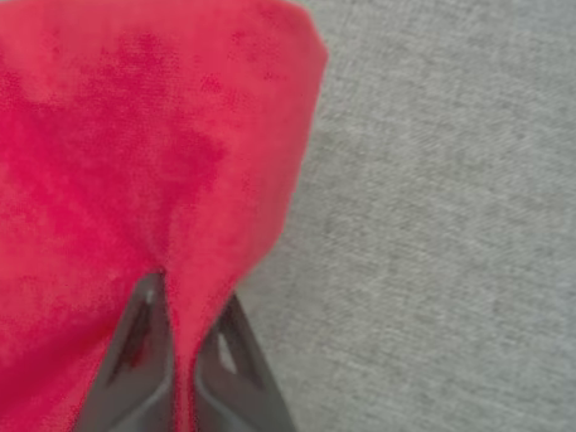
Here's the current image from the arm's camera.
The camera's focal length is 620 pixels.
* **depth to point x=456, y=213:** 14.0 cm
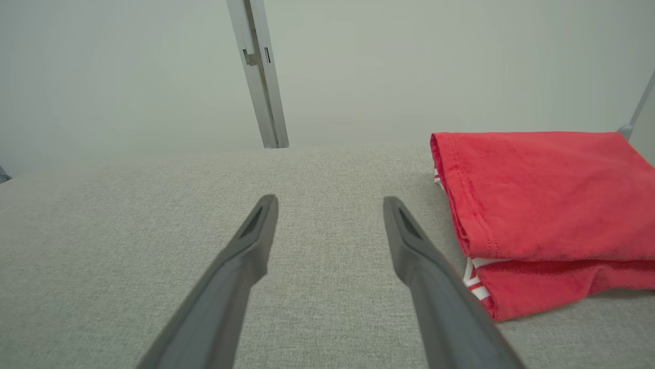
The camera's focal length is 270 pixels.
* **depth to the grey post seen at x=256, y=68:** 66.7 cm
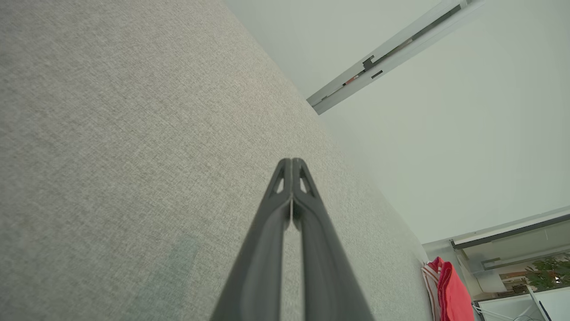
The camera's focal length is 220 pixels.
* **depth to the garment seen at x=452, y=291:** 42.2 cm
